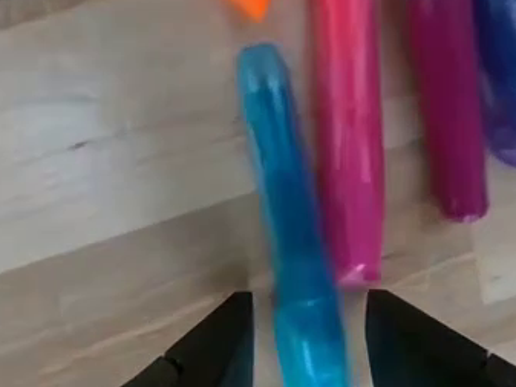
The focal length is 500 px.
[request] If the light blue marker at (x=293, y=317) is to end up where the maroon marker at (x=443, y=87) is now, must it go left or right in the camera view?
[reply] Right
[request] If a divider is placed between the light blue marker at (x=293, y=317) and the maroon marker at (x=443, y=87), on which side of it in the image does the light blue marker at (x=293, y=317) end up, right or left?
[reply] Left
[request] After turning the picture upside down, would the light blue marker at (x=293, y=317) end up nearer the top edge than the maroon marker at (x=443, y=87)?
[reply] Yes
